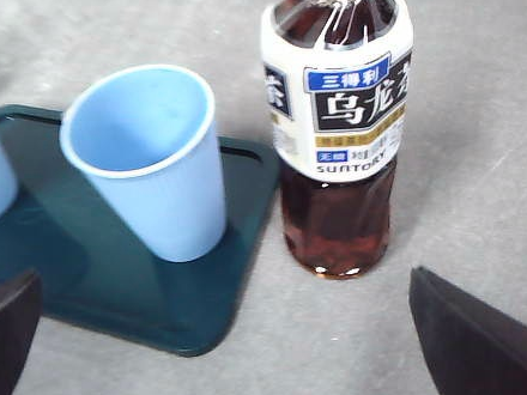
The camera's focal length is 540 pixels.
Judged from the camera's view, is the sentence 'the bottle at (337, 40) is not on the gripper's left' true or false?
A. true
B. false
Answer: A.
To group a napkin with the dark tray at (104, 284), which side of the photo, left or right, should it be placed on?
A. right
B. left
Answer: B.
